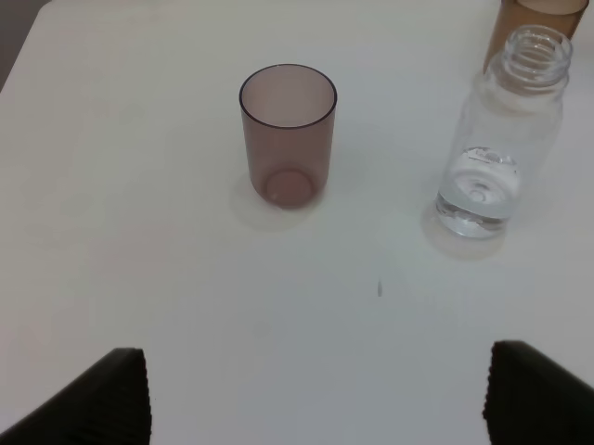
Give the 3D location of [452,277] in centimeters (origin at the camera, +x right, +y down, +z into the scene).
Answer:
(11.5, 4.3, 41.5)

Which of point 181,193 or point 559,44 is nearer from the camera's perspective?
point 559,44

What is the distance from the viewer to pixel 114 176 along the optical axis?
48.0cm

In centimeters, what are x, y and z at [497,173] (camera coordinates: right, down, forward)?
(13.6, -3.0, 38.6)

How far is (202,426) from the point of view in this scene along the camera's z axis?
0.347 m

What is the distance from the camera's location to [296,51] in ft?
1.954

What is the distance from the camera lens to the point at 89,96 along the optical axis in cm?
54.7

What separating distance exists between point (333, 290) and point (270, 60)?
28.3 cm

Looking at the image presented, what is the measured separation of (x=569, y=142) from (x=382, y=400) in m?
0.303

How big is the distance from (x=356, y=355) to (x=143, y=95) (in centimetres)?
33.1

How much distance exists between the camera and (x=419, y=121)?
0.525m

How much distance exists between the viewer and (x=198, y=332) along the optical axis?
387mm

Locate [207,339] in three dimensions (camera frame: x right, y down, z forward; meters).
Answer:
(-0.060, 0.082, 0.383)

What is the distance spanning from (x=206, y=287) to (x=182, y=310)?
0.024 metres

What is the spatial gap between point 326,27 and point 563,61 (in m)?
0.341

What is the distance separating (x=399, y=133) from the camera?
0.515m

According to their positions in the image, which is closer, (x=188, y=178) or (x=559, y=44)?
(x=559, y=44)

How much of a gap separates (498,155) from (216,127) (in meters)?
0.256

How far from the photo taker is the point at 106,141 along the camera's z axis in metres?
0.508

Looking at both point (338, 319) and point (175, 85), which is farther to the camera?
point (175, 85)

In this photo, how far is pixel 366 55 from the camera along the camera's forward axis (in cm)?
59.1
